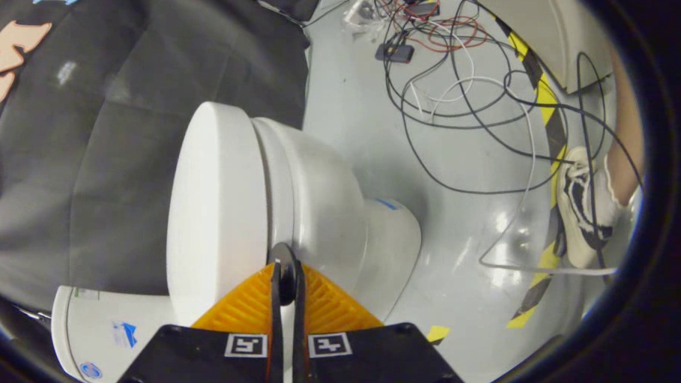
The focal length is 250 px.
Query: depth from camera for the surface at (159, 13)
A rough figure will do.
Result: 43 cm
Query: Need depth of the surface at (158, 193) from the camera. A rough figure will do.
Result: 55 cm
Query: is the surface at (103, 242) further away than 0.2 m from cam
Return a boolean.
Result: True
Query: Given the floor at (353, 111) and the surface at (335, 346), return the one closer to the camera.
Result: The surface at (335, 346)
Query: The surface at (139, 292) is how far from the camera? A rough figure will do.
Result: 49 cm
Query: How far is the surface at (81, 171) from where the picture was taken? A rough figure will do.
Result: 37 cm
